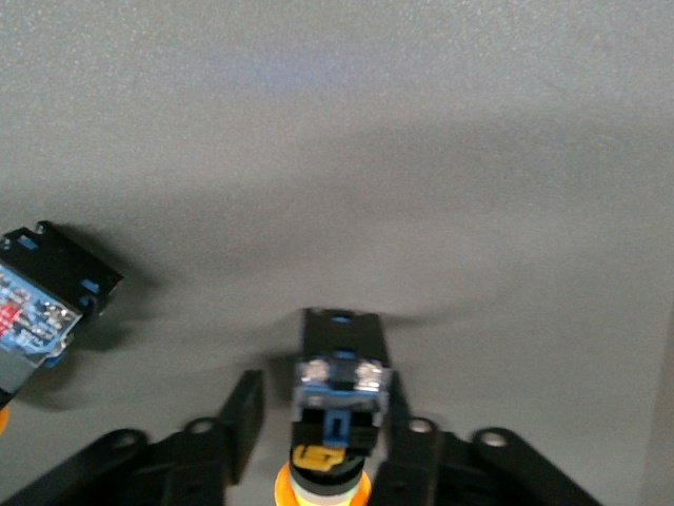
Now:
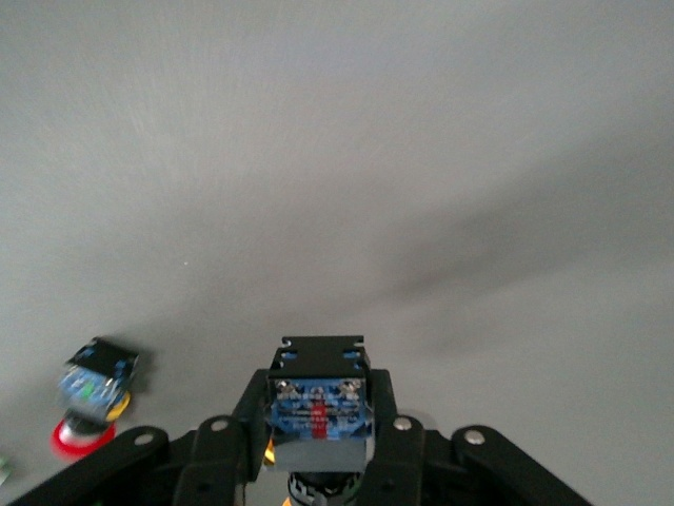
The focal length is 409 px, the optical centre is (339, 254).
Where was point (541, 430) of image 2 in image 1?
hidden
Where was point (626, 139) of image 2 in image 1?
[617, 47]
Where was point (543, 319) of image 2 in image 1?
[431, 312]
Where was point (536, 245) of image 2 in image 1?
[452, 183]
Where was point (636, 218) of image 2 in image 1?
[592, 184]
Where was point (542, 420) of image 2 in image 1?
hidden
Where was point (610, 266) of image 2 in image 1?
[540, 250]
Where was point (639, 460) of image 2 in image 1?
out of view
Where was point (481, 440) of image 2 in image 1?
on the gripper
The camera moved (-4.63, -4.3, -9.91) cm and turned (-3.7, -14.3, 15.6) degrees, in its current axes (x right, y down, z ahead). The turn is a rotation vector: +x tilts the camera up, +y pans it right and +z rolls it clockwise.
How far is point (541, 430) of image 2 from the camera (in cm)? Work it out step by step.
In image 1: hidden, so can't triangulate
Depth ≈ 28.6 cm
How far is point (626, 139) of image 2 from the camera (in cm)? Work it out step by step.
In image 1: (617, 47)
Lens distortion: small
Corrected for the turn = (617, 47) rotated by (3.7, 14.3, -15.6) degrees = (722, -143)
Parallax in y = -143 − 139 = -282 px
Pixels from centre = -143 − 254 = -397 px
Depth = (focal length × move down − pixels from centre × move ahead) / parallax = (409 × (-4.3) − (-397) × (-9.91)) / (-282) = (-1758.7 − 3934.27) / (-282) = -5692.97 / (-282) = 20.2 cm
